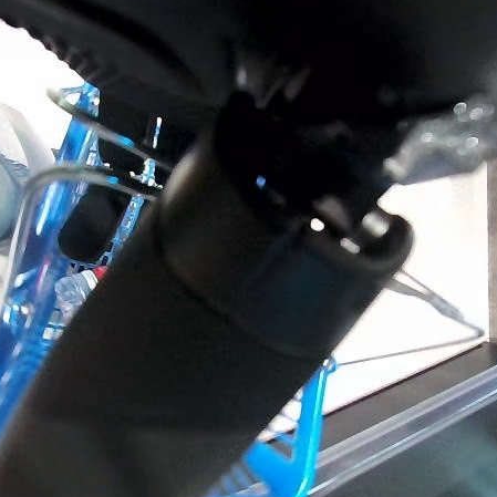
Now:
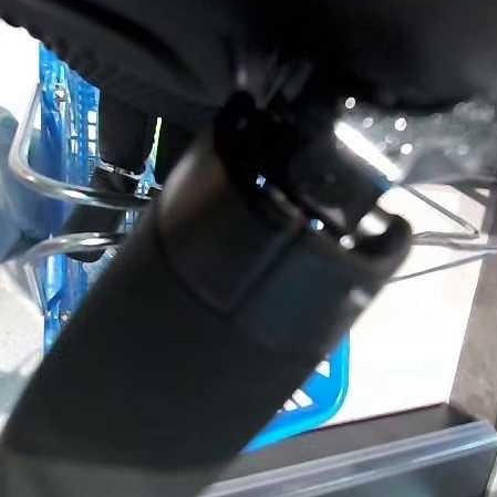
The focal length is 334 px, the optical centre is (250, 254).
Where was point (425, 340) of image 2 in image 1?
[449, 281]
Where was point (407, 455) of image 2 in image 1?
[463, 400]
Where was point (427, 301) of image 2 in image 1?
[442, 241]
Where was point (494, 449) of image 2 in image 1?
out of view
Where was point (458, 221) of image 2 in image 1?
hidden
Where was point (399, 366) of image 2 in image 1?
[430, 315]
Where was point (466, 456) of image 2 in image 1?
out of view
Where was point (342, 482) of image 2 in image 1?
[403, 441]
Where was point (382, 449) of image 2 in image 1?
[435, 400]
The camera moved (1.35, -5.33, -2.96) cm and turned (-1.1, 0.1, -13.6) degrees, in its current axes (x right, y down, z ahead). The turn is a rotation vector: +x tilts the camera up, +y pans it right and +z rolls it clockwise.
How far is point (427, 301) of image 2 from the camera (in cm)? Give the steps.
In image 1: (442, 241)
Lens distortion: small
Without the rotation = (442, 241) rotated by (1.1, -0.1, 13.6) degrees = (440, 280)
Disparity in y = 280 - 301 = -21 px
Pixels from centre = 280 - 254 = 26 px
Depth = (focal length * move down - pixels from centre * move ahead) / disparity = (334 * (-5.33) - 26 * (-2.96)) / (-21) = (-1780.22 - (-76.96)) / (-21) = -1703.26 / (-21) = 81.1 cm
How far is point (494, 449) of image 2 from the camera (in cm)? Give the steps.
In image 1: out of view, so can't triangulate
Depth ~ 76.3 cm
